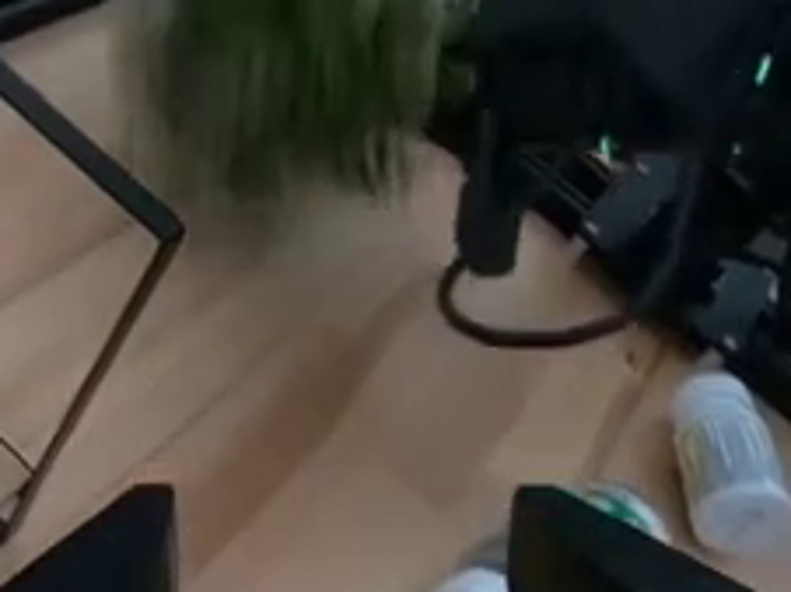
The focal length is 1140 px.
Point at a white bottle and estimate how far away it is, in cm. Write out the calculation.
Position in the image: (722, 439)
Edge pixels: (696, 376), (756, 555)
Size in the image = sqrt((756 - 696)**2 + (555 - 376)**2) = 189 px
Physical size ~ 10.5 cm
Distance = focal length * physical size / size in the image = 1140 * 10.5 / 189 = 63.3 cm
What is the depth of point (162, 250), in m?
0.317
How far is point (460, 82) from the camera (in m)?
0.507
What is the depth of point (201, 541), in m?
0.474
